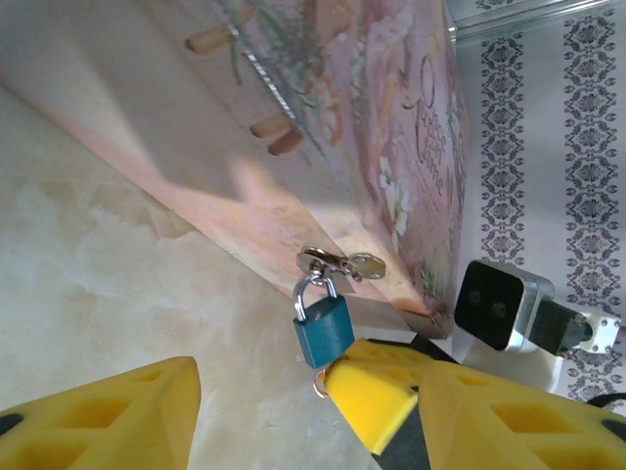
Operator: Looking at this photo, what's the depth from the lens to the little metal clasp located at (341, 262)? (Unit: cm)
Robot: 15.3
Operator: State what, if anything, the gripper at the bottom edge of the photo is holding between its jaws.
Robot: The gripper's two jaws are open, and nothing is clearly held between them.
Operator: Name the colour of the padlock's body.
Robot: The padlock's body is dark teal.
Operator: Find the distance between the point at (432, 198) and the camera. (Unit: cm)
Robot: 20.3
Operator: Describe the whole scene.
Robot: A pink box decorated with flowers and writing stands on a pale, marbled surface, with a padlock hanging from its metal clasp. Yellow gripper parts show along the bottom, and a device with a dark square face sits to the right. Behind it is a pale background with dark ornamental stripes.
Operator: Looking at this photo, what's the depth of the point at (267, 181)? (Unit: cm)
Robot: 11.6
